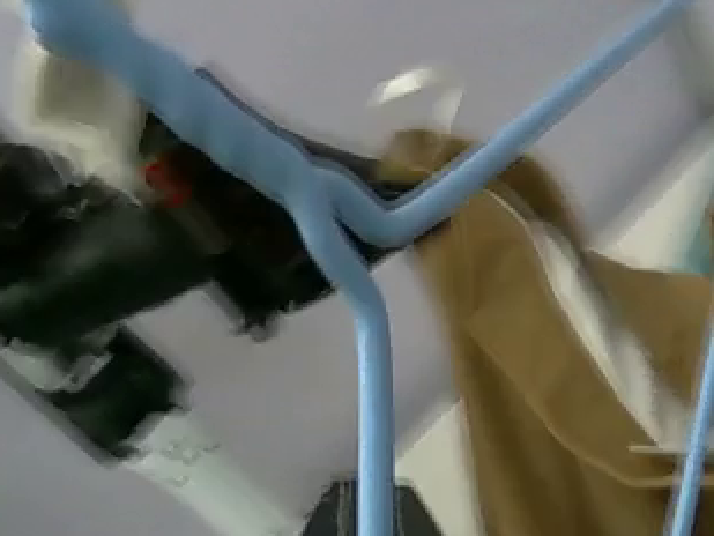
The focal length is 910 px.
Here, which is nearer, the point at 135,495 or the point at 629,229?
the point at 135,495

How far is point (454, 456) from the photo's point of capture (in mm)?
952

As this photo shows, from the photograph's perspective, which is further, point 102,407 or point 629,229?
point 629,229

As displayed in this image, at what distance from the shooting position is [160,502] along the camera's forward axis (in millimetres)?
946

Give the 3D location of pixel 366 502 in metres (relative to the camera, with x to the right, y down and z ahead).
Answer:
(0.001, 0.030, 0.113)

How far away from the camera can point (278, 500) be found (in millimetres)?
1030

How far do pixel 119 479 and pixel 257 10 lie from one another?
0.488m

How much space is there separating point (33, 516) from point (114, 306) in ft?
1.882

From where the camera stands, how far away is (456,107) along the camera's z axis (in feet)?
3.390

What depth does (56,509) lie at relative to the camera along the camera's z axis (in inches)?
35.08

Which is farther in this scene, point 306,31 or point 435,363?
point 435,363

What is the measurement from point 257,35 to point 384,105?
158mm

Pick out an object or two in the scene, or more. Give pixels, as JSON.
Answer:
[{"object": "wire", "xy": [373, 377]}]

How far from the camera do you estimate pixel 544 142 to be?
110.2 cm

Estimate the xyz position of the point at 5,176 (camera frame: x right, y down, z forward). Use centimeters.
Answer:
(-14.2, -3.6, 37.6)

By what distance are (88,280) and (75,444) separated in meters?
0.548

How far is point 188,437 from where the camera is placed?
2.288ft

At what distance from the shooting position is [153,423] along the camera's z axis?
679mm
